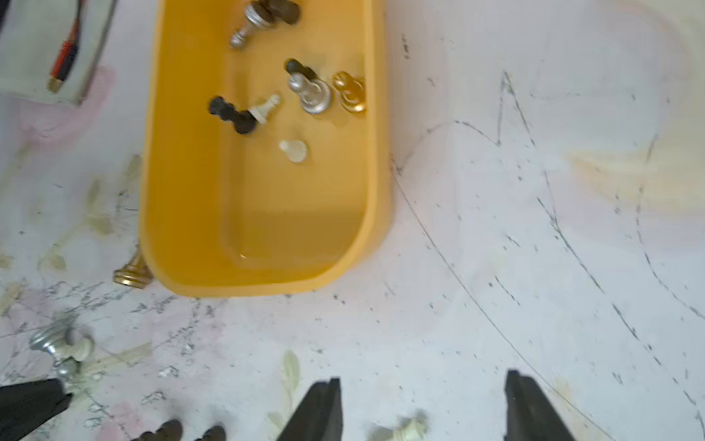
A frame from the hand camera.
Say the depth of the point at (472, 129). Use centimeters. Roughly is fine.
Depth: 30 cm.

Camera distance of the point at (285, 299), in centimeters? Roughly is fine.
Somewhere near 34 cm.

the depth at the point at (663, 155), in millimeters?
Looks like 251 mm.

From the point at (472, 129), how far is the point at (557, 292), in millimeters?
Approximately 113 mm.

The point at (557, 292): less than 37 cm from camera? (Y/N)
Y

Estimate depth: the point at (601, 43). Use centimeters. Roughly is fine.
About 27 cm.

